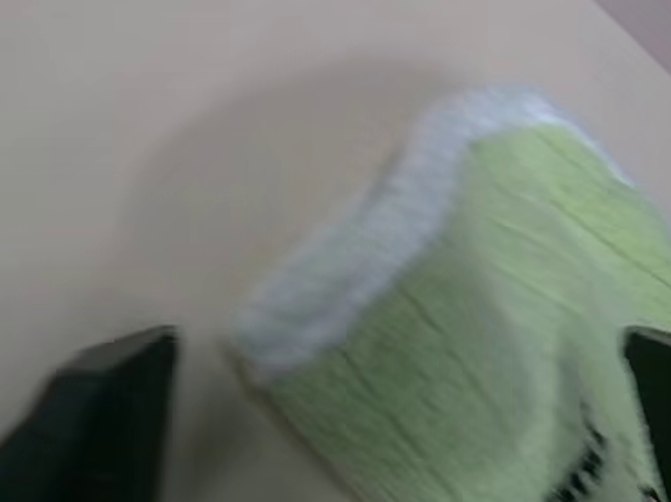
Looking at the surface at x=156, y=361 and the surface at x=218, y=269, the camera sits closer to the surface at x=156, y=361.
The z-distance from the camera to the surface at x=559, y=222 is 5.7 in.
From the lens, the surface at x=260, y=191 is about 5.3 in away.
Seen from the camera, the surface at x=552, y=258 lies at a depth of 5.5 in.
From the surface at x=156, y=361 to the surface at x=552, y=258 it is 3.2 in.
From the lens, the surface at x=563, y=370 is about 5.0 in away.
